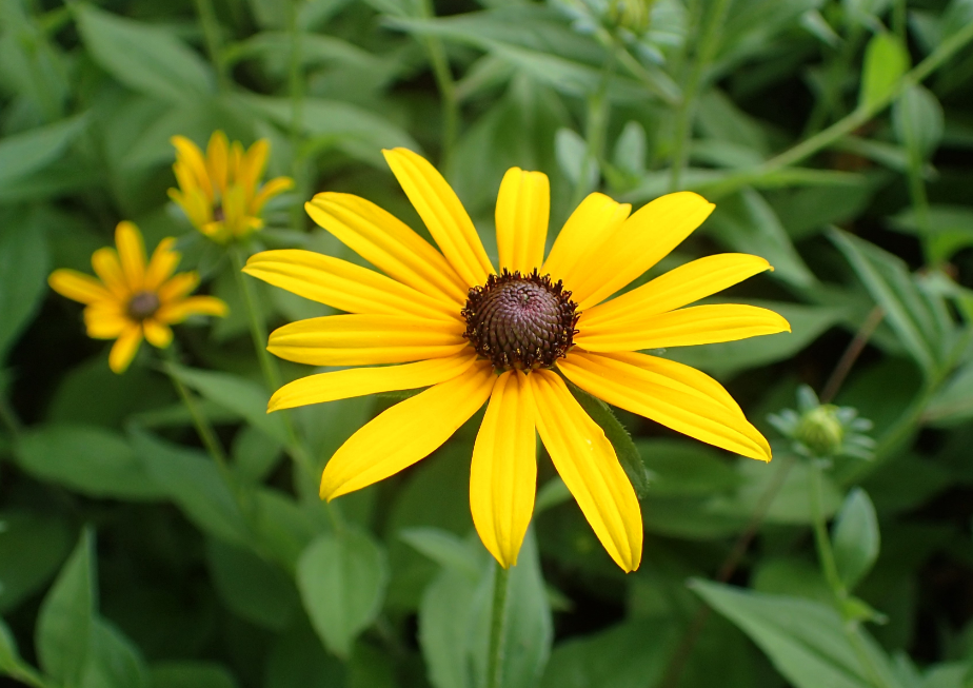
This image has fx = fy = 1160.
> What's the 3D distance the black-eyed susan flower located at 511,342 to the flower disc florets located at 520,320, in centimetres?
roughly 0.3 centimeters
> Let me know the depth of the black-eyed susan flower located at 511,342. In centimetres, please.
roughly 16.4 centimeters
> how about the flower disc florets located at 520,320, is it farther than 6.6 centimeters from the camera
Answer yes or no.
yes
